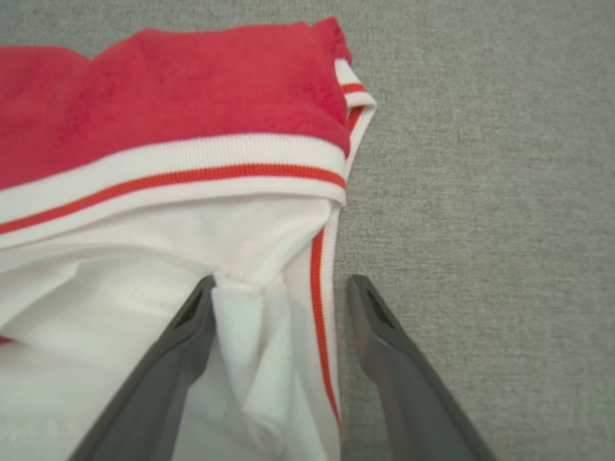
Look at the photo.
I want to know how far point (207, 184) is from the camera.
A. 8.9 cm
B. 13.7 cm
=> A
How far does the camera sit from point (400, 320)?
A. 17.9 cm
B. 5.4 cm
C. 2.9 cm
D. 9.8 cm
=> D
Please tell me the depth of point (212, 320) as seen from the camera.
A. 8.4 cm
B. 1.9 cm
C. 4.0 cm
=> A
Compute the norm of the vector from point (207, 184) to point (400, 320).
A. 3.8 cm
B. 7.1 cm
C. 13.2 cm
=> B
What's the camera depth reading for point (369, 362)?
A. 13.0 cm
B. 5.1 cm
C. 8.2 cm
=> C
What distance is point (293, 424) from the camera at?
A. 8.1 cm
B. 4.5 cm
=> A
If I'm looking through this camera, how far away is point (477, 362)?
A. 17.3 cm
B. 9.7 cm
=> B
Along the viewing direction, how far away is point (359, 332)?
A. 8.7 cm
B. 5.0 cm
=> A
